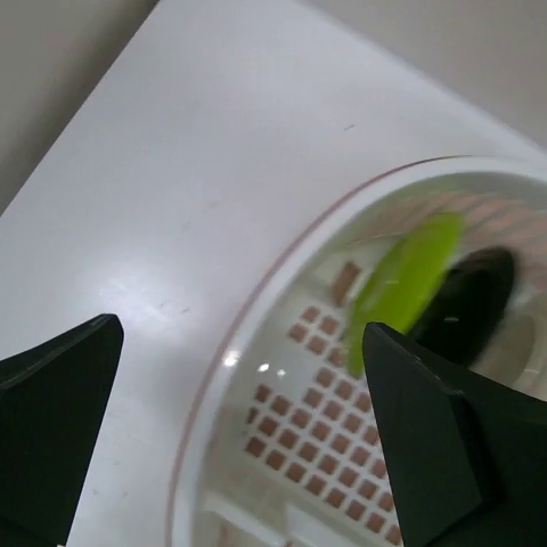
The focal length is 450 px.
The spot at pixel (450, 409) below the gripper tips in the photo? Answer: Yes
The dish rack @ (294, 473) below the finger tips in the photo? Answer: Yes
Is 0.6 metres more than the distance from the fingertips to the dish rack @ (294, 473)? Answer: Yes
